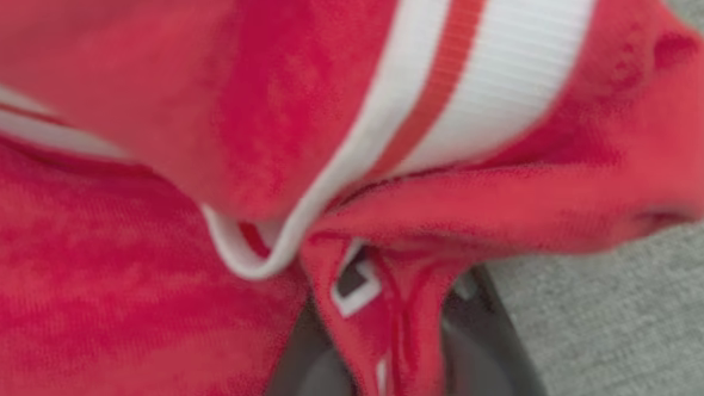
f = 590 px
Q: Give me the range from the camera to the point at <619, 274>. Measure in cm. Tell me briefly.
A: 9.6 cm, roughly.
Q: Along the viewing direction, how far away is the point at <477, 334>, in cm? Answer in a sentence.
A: The point at <477, 334> sits about 7.8 cm away.
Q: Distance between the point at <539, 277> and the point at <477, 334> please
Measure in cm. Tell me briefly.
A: Best guess: 2.5 cm.
